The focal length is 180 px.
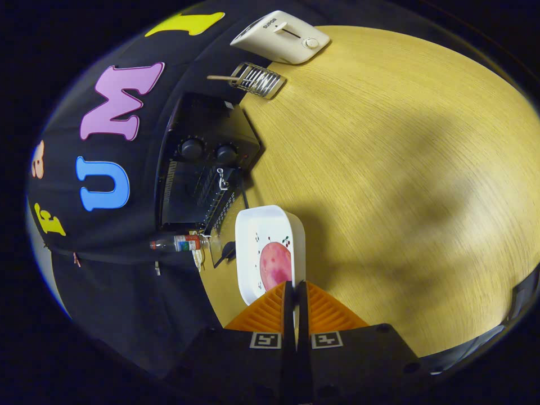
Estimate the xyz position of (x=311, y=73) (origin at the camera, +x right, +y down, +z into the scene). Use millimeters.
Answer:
(67, -294, 259)

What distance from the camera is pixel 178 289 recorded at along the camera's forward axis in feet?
3.137

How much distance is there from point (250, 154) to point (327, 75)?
0.762 feet

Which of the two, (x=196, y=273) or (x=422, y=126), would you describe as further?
(x=196, y=273)

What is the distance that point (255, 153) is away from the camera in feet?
1.142

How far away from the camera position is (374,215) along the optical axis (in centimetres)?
17.6

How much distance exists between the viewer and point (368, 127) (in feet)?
0.594

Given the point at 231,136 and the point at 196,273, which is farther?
the point at 196,273

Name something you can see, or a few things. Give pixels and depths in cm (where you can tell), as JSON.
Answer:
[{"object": "toaster oven", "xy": [203, 168]}, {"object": "white plate", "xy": [265, 247]}, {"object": "wooden table", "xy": [411, 168], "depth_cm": 14.1}]

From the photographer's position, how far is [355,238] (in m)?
0.193

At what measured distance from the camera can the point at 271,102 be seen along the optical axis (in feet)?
1.158

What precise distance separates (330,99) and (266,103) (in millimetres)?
194

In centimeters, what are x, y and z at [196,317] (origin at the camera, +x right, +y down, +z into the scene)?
(-52.7, 84.7, 87.3)

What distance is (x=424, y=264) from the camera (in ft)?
0.391

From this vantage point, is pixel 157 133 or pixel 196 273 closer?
pixel 157 133

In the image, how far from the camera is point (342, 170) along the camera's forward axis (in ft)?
0.699

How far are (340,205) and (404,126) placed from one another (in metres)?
0.138

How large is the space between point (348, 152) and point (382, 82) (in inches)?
5.39
